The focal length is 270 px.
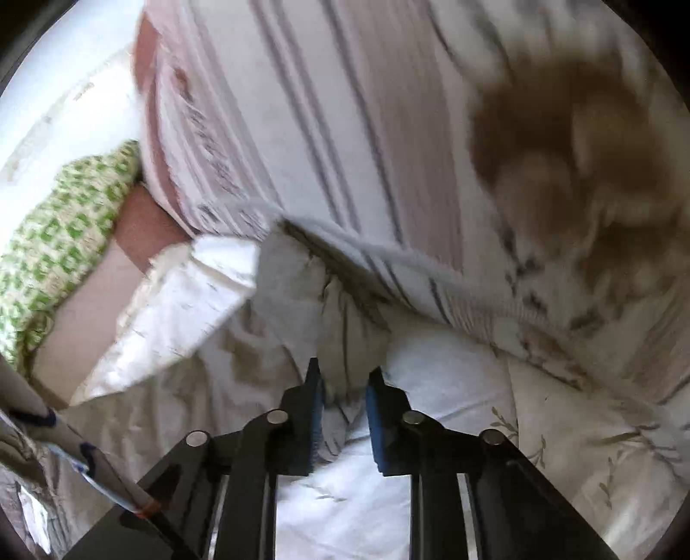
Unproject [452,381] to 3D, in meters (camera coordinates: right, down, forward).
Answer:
(0.060, 0.045, 0.129)

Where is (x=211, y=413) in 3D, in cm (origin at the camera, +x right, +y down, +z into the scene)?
(-9.3, 8.3, 16.1)

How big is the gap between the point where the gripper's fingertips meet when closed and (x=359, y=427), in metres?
0.04

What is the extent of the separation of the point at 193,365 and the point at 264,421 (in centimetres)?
16.4

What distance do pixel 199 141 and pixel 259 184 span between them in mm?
112

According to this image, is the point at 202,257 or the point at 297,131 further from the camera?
the point at 202,257

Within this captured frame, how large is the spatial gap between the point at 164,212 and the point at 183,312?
273 millimetres

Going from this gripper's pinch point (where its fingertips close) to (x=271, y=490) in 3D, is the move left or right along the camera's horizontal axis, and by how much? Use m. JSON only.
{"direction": "left", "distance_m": 0.018}

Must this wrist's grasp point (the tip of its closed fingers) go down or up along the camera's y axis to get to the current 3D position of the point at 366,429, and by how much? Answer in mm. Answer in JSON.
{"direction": "down", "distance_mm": 38}

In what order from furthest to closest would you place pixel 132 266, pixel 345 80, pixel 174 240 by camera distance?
pixel 174 240 → pixel 132 266 → pixel 345 80

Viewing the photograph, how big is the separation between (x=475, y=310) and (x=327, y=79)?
11.6 cm

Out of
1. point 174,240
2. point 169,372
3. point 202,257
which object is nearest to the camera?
point 169,372

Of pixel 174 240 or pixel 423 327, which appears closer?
pixel 423 327

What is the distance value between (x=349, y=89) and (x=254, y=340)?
16.6 centimetres

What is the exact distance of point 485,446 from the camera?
0.201 ft

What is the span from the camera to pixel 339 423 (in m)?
0.13

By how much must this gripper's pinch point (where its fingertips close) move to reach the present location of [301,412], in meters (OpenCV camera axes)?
(-0.014, 0.002, -0.046)

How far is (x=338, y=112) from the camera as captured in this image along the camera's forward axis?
8.5cm

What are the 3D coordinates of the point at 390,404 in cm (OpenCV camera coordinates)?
(1.7, 3.8, 8.7)

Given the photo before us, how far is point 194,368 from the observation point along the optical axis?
196mm

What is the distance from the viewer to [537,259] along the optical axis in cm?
6.4

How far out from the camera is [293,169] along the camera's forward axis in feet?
0.44

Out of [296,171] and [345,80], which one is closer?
[345,80]

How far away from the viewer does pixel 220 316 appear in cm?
24.6

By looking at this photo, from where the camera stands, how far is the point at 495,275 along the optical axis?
8.3 centimetres

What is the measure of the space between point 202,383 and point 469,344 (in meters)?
0.19

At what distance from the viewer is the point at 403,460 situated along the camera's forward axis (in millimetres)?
67
